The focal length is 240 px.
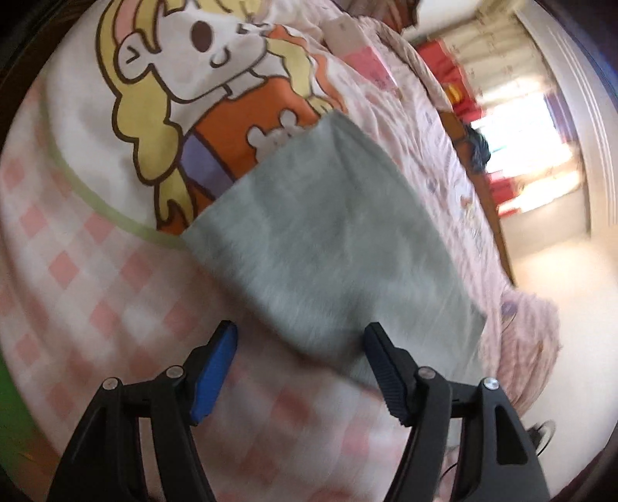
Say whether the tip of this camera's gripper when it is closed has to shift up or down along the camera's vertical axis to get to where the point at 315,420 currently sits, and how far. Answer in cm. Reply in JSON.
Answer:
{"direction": "down", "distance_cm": 3.5}

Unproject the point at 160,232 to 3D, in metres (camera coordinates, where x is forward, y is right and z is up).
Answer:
(0.119, -0.081, 0.018)

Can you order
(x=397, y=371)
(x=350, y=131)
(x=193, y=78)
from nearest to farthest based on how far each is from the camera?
(x=397, y=371) → (x=193, y=78) → (x=350, y=131)

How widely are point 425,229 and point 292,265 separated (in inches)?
5.44

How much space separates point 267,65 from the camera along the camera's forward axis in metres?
0.120

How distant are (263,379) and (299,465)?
0.146 ft

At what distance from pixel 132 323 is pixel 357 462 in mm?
136

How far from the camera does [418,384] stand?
0.070 m

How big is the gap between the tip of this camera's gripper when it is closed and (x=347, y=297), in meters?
0.031

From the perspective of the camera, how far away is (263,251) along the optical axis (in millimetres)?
113

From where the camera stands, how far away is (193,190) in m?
0.121

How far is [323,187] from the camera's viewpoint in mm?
138

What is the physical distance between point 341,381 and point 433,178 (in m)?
0.455

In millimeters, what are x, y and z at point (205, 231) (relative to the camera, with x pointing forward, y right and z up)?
(102, -43, 15)

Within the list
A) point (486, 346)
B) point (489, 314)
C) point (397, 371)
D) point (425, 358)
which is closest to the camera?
point (397, 371)

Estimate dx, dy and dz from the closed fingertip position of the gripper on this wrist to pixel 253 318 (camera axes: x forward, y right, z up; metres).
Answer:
(-0.008, -0.025, 0.006)

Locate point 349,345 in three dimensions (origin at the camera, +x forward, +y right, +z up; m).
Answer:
(0.120, 0.026, -0.043)

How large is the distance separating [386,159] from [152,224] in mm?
169

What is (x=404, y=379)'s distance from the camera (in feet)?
0.241

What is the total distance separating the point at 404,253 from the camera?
0.568ft

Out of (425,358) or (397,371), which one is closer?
(397,371)

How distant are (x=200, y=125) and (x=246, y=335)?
122 mm

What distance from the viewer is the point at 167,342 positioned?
0.110m

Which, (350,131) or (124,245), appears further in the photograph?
(350,131)

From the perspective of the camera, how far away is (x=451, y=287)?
0.220m

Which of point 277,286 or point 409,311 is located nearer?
point 277,286

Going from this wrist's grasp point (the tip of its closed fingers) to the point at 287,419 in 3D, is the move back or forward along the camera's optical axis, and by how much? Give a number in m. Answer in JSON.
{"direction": "back", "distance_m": 0.044}
